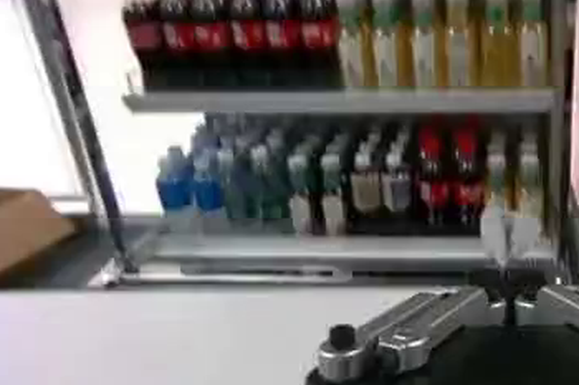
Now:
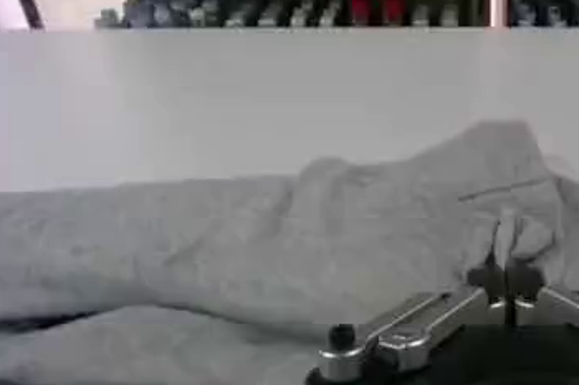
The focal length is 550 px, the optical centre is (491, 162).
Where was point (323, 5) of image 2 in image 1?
[391, 137]
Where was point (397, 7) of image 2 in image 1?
[471, 140]
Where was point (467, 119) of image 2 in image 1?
out of view
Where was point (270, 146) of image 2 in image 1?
out of view
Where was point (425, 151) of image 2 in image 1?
out of view
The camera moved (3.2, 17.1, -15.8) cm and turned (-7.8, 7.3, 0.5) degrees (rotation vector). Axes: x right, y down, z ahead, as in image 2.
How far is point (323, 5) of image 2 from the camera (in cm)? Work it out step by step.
Same point in image 1: (391, 137)
Lens distortion: small
Without the rotation = (391, 137) rotated by (7.8, -7.3, -0.5) degrees = (314, 60)
Parallax in y = 60 - 5 = 55 px
Pixels from centre = 60 - 162 = -102 px
Depth = (focal length · move down - pixels from centre · move ahead) / parallax = (550 · 17.1 - (-102) · (-15.8)) / 55 = (9405 - 1611.6) / 55 = 7793.4 / 55 = 141.7 cm
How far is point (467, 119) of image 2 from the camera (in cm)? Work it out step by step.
Same point in image 1: out of view, so can't triangulate
Depth ≈ 37.3 cm
